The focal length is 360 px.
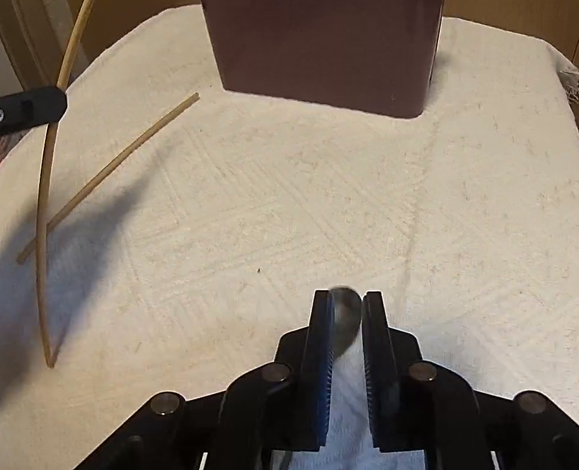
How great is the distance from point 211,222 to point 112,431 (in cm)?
13.7

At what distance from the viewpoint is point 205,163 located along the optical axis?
0.828 ft

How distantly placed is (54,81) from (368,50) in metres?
0.733

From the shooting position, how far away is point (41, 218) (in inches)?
6.13

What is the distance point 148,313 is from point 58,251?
0.331 feet

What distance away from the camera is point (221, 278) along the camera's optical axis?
0.197m

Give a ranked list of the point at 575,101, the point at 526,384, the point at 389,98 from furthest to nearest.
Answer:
the point at 575,101, the point at 389,98, the point at 526,384

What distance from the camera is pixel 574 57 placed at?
0.324 m

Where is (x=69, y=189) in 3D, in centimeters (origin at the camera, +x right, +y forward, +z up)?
(-18.7, 26.2, 3.4)

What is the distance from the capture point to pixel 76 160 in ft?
0.928

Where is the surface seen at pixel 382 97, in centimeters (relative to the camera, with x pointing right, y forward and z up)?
(6.7, 24.5, 10.1)

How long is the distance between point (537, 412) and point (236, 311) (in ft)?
0.497

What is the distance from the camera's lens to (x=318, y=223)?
8.26 inches

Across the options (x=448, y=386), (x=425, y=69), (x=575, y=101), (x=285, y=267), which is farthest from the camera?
(x=575, y=101)

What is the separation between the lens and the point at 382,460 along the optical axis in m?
0.132

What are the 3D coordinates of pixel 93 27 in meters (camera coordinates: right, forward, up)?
(-0.445, 0.603, 0.427)

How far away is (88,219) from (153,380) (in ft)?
0.445

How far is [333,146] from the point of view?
245 mm

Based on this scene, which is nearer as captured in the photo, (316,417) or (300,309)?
(316,417)

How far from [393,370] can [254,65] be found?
10.20 inches

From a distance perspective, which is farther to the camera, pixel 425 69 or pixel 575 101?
pixel 575 101

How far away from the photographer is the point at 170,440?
0.061m

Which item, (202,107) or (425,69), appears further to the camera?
(202,107)
